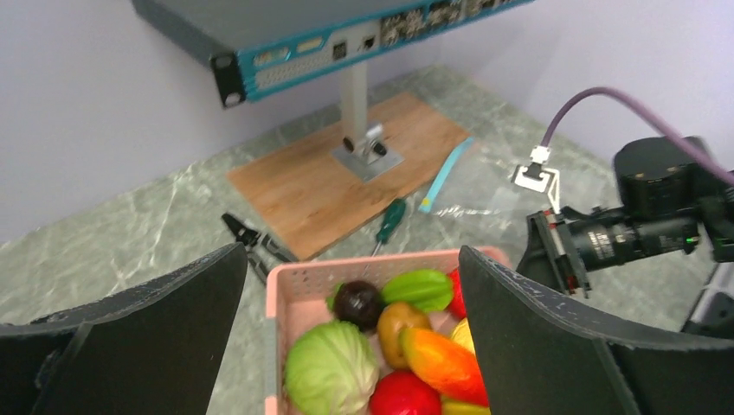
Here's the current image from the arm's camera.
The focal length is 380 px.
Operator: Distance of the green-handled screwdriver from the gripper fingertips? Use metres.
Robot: 0.443
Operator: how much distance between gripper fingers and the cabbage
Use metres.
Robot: 0.257
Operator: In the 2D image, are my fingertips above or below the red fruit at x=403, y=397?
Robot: above
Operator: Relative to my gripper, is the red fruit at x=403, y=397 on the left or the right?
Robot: right
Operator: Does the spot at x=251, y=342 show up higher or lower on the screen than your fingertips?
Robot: lower
